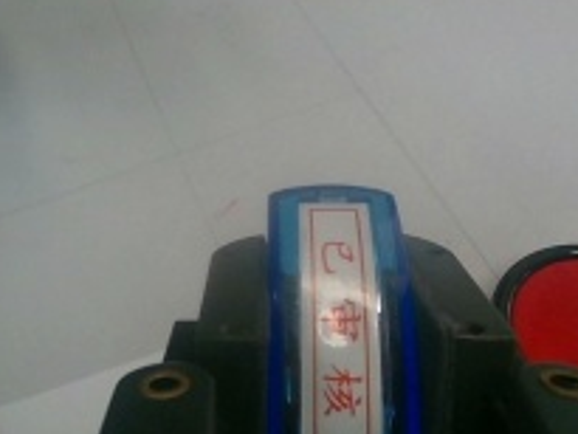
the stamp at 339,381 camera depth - 0.078 metres
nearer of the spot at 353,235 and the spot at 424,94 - The spot at 353,235
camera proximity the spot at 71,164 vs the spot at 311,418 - The spot at 311,418
